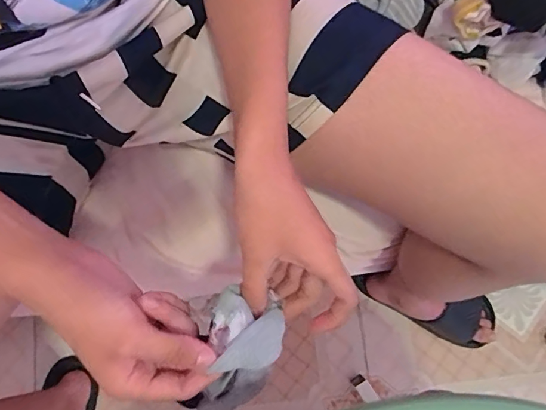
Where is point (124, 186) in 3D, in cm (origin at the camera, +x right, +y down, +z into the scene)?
(-16.6, -2.0, 46.8)

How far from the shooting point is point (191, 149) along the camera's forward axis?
483mm

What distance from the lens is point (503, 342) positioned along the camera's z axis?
0.823 meters

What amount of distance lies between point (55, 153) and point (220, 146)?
0.158 metres

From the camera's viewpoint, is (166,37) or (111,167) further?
(111,167)

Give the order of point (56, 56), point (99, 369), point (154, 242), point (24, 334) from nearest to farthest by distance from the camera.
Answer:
point (99, 369) < point (56, 56) < point (154, 242) < point (24, 334)

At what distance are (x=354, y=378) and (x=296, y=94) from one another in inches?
24.08

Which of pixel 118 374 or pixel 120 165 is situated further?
pixel 120 165

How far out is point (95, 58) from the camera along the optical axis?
1.115ft

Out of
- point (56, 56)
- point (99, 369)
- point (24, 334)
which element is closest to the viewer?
point (99, 369)

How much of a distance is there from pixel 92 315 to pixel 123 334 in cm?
2.4

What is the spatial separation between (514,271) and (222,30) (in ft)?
1.008

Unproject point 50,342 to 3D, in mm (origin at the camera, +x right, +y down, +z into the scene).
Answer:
(-414, 256, 776)

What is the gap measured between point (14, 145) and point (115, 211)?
0.126 metres

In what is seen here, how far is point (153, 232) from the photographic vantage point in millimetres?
464

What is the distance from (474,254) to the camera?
0.354m

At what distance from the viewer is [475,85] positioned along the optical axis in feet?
1.072

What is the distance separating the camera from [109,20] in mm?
331

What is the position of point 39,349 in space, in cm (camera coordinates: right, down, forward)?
(-43.7, 26.9, 77.8)

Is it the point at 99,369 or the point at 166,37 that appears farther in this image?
the point at 166,37

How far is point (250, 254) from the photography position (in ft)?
1.013

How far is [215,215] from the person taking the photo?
1.573 feet
